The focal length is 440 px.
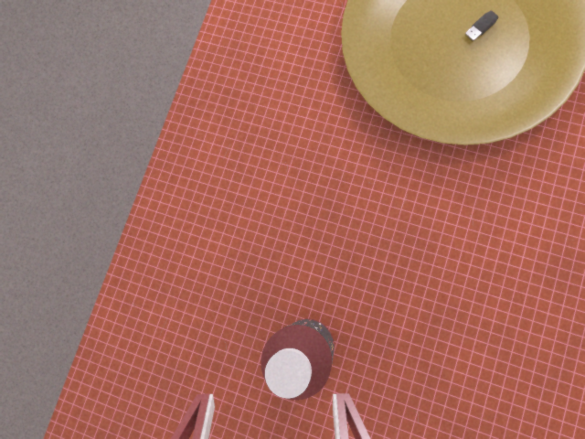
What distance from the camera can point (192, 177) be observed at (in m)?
0.506

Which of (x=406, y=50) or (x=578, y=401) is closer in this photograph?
(x=578, y=401)

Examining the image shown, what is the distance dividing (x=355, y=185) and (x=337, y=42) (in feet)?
0.564

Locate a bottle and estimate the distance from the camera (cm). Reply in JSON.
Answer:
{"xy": [293, 364], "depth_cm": 29.1}

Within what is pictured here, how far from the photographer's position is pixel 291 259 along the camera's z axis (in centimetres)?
47.7

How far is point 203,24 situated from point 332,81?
0.176 m

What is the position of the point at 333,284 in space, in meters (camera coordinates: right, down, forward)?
(0.043, 0.069, 0.468)

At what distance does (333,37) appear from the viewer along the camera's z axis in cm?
51.6

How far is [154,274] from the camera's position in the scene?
491 millimetres

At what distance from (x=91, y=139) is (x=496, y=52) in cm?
114.7

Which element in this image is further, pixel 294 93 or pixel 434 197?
pixel 294 93

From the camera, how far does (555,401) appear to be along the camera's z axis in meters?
0.425

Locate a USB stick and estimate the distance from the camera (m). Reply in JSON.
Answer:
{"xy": [482, 26], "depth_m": 0.486}

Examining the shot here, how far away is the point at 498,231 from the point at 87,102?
1.244m

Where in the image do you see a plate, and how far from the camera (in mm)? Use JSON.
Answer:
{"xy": [459, 73], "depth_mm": 488}

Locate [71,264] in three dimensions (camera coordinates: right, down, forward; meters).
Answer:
(-0.616, 0.126, 1.236)

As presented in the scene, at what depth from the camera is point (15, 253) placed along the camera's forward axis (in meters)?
1.260

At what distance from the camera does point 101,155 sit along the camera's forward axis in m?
1.283

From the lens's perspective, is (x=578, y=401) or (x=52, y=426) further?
(x=52, y=426)

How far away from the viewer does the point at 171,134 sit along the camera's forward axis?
20.40 inches
